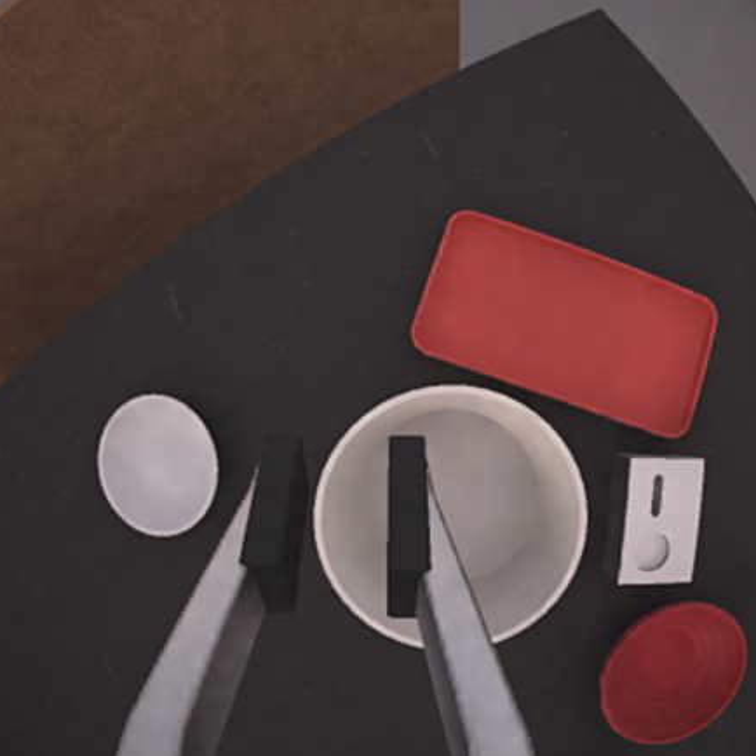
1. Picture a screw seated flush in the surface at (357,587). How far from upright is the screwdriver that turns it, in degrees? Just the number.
87
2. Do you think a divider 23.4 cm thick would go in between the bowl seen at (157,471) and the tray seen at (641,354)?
no
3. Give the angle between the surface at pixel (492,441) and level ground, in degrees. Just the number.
0
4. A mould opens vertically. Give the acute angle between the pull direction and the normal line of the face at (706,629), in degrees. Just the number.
35
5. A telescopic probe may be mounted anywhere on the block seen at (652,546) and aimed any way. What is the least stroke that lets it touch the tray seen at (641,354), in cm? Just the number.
1.1
